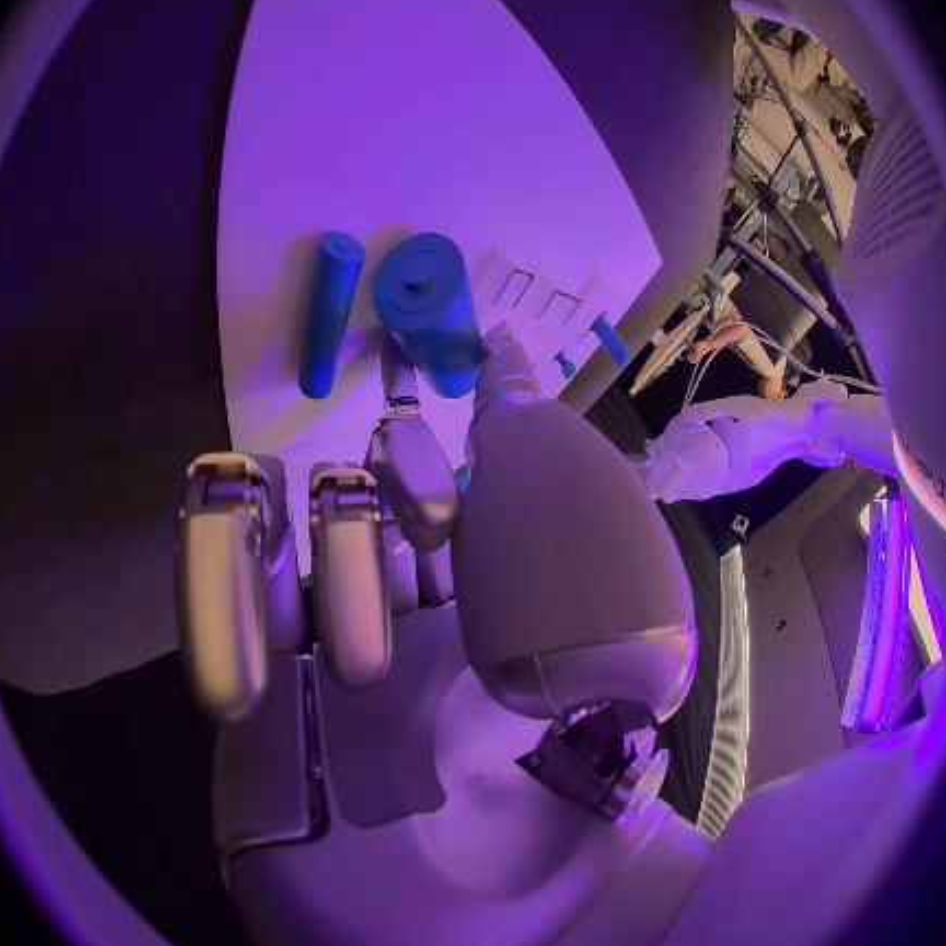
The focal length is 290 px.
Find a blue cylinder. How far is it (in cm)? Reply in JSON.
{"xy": [340, 259], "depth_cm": 7.4}
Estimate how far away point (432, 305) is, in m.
0.09
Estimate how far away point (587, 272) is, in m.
0.20
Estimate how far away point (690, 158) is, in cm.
16.1
